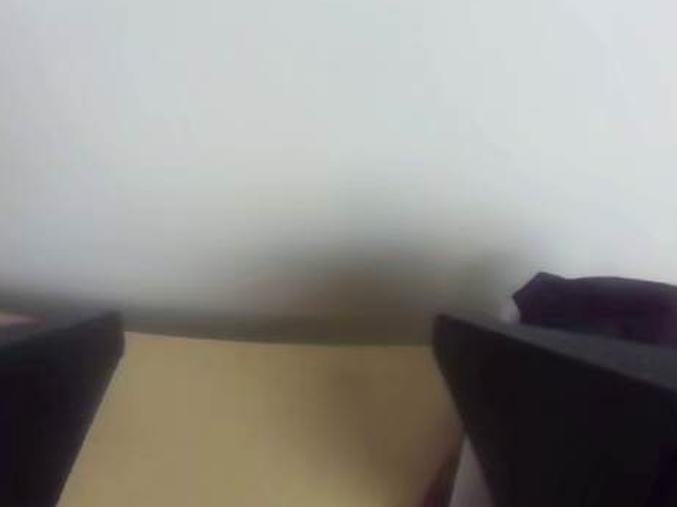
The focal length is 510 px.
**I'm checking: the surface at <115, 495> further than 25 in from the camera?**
No

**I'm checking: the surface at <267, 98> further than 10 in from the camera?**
Yes

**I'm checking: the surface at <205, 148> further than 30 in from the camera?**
No

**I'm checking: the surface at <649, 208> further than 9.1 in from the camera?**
Yes

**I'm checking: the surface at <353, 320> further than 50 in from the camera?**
No

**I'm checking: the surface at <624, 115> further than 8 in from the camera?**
Yes

